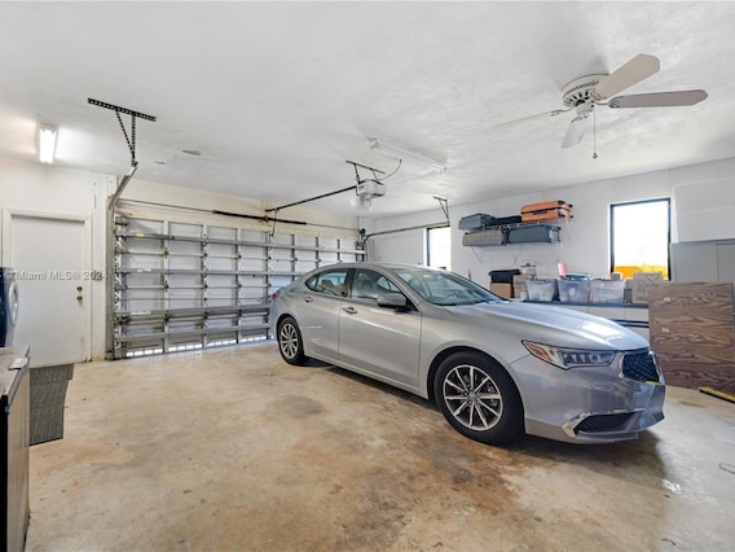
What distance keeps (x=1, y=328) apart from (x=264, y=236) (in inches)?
158

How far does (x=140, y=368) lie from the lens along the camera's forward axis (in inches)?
167

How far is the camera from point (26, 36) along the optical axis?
201 centimetres

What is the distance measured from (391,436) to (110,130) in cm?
398

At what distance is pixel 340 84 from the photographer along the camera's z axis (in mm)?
2618

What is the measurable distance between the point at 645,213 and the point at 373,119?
4.45m

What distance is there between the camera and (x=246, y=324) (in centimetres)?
632

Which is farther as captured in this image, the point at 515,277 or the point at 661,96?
the point at 515,277

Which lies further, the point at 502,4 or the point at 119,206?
the point at 119,206

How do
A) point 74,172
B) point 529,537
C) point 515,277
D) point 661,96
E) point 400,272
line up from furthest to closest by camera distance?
point 515,277 > point 74,172 > point 400,272 > point 661,96 > point 529,537

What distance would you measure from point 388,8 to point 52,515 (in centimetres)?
313

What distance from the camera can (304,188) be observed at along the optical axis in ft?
18.6

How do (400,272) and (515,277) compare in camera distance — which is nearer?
(400,272)

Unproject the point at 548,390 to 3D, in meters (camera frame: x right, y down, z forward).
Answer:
(1.11, 0.71, 2.12)

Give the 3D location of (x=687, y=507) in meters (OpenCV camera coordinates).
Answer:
(1.61, 1.16, 1.75)

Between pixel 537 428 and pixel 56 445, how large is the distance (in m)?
3.22

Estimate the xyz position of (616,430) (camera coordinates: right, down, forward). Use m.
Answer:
(1.52, 0.94, 2.11)

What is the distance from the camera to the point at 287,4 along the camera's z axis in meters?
1.84

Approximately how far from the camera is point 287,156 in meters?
4.17

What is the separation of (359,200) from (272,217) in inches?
109

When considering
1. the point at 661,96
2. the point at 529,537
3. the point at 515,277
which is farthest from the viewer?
the point at 515,277

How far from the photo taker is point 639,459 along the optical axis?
7.22 feet

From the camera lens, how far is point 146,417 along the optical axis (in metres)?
2.69
